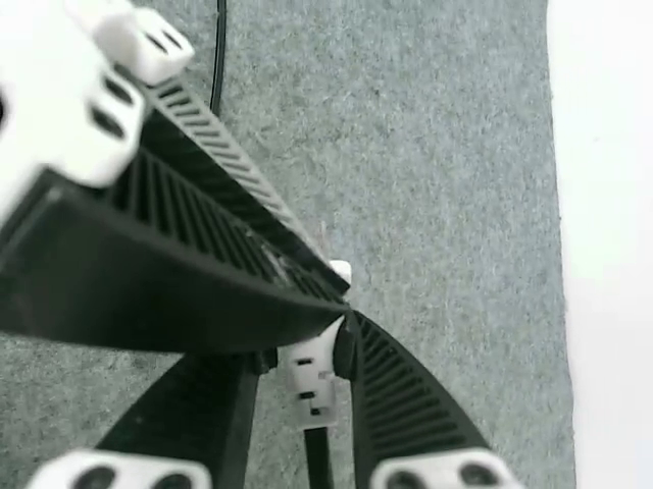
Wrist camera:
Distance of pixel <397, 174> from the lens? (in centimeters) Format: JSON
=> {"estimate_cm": 36.8}
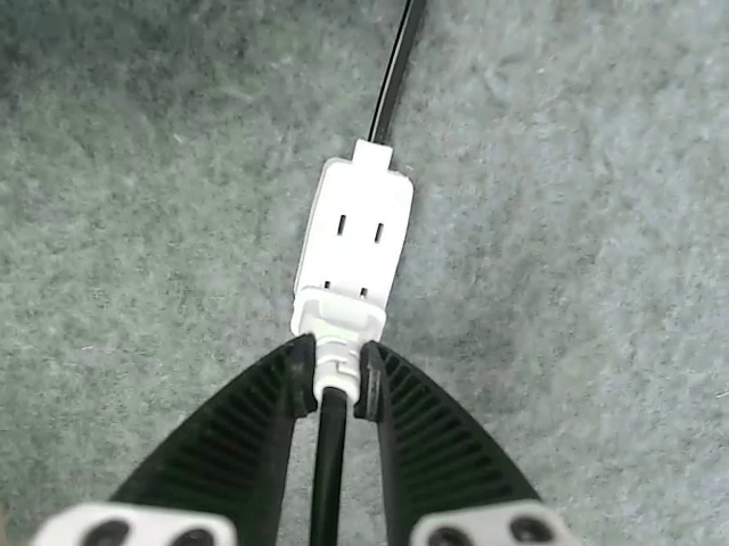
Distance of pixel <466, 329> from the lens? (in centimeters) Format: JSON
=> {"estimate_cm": 19.9}
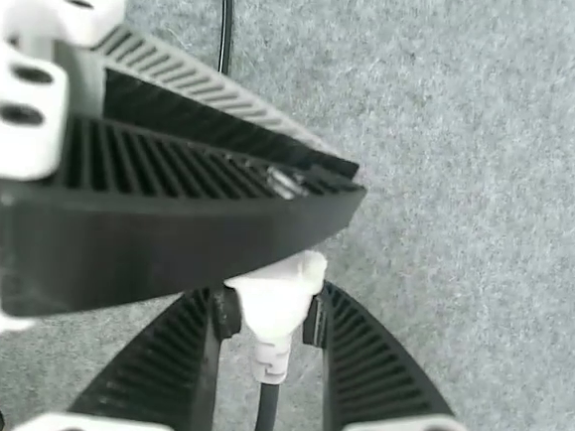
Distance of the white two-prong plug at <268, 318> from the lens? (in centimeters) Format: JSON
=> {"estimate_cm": 11.7}
